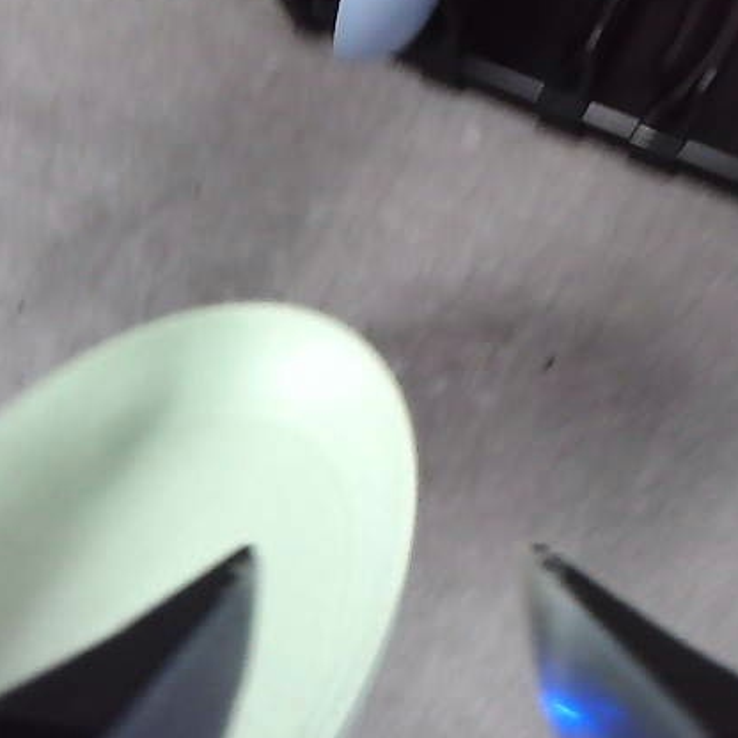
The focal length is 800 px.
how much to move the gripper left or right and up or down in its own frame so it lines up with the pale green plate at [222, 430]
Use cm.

Go 6.5 centimetres left and 3.8 centimetres down.

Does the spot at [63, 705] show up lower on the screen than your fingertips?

Yes.

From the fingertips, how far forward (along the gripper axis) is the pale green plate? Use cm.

15.0 centimetres.

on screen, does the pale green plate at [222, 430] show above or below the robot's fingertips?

In the image, the pale green plate at [222, 430] is above the robot's fingertips.

